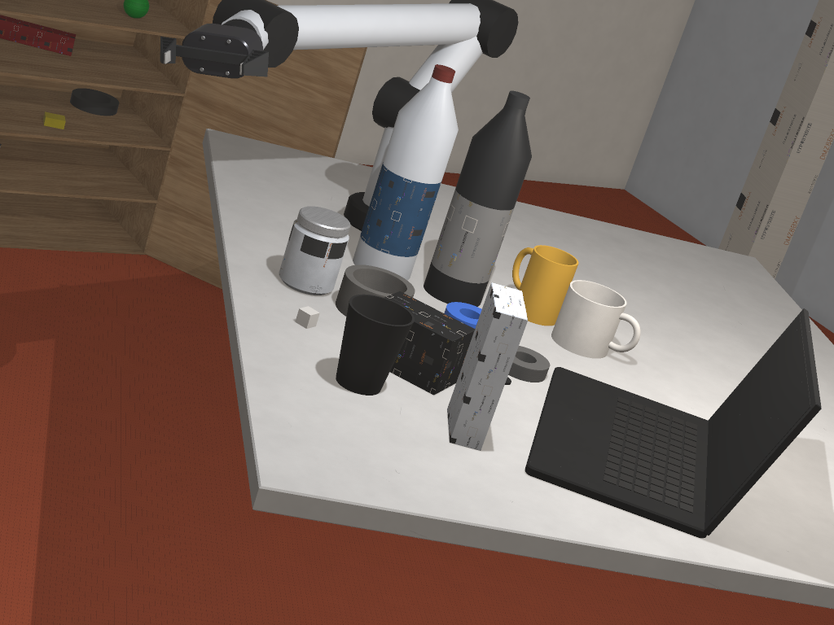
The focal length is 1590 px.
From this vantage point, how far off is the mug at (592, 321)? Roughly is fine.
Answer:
roughly 2.2 m
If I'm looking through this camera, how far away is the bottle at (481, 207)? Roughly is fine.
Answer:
roughly 2.2 m
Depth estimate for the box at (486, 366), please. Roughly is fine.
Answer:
roughly 1.8 m
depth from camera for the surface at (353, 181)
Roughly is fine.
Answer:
roughly 2.6 m
